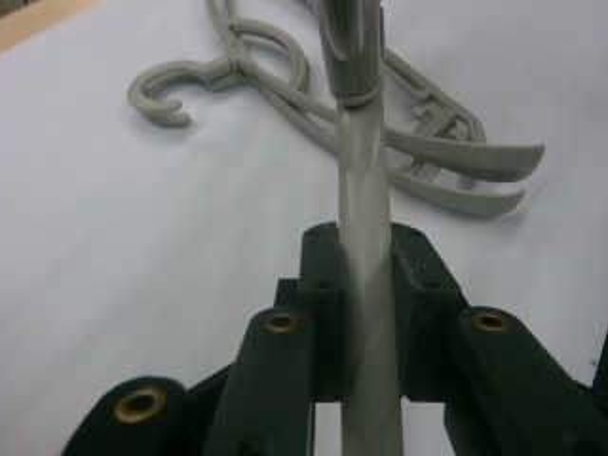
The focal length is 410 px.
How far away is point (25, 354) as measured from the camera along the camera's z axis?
21.9cm

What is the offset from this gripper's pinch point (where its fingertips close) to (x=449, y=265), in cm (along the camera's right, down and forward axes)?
(7.1, 1.5, 12.9)

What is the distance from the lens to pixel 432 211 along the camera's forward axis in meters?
0.264

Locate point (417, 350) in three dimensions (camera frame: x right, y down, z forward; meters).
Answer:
(0.022, 0.023, 0.077)

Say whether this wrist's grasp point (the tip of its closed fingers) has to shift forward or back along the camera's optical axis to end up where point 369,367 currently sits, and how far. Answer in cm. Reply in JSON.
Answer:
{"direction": "back", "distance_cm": 3.0}

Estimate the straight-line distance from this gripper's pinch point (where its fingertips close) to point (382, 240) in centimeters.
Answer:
1.3

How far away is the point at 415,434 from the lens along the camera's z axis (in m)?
0.192

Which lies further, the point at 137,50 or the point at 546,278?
the point at 137,50

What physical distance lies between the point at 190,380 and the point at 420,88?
0.249 m

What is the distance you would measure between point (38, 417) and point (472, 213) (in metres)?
0.256

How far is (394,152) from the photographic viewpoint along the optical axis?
0.295m

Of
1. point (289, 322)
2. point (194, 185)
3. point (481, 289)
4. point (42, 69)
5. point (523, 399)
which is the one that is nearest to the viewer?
point (523, 399)

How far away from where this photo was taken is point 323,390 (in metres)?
0.079

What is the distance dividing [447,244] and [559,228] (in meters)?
0.076

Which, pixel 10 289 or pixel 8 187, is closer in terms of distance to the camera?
pixel 10 289

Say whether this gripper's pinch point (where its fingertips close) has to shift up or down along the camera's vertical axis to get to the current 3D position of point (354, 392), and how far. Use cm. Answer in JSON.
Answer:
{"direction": "down", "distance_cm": 2.5}

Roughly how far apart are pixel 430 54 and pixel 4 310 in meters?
0.362

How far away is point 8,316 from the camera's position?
0.232 metres

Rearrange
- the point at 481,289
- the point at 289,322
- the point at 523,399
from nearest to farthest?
the point at 523,399 → the point at 289,322 → the point at 481,289

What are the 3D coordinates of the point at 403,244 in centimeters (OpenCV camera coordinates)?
(2.3, 0.4, 9.5)

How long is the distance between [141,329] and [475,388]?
202mm

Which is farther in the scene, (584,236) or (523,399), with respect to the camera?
(584,236)

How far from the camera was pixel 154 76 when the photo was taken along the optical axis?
33.0cm

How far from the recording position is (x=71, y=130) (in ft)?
1.033

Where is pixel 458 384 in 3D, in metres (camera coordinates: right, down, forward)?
(0.027, 0.027, 0.070)

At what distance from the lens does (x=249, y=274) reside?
0.242 metres

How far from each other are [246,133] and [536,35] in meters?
0.291
